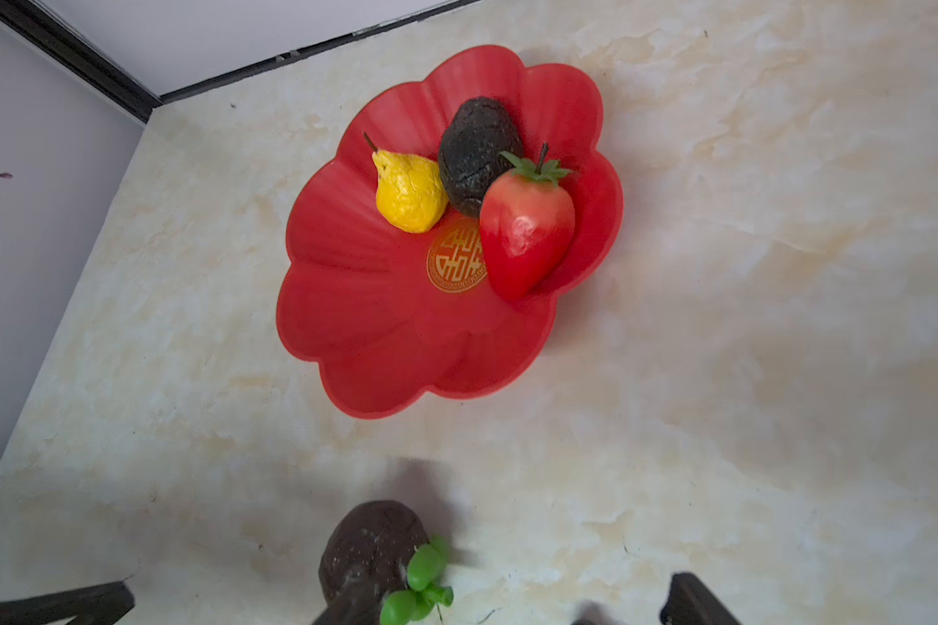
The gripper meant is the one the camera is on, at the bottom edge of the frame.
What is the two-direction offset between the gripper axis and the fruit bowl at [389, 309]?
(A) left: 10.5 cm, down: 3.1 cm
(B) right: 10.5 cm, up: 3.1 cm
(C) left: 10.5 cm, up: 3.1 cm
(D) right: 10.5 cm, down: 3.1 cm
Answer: A
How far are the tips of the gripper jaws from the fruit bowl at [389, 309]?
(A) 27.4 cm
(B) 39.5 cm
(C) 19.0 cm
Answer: A
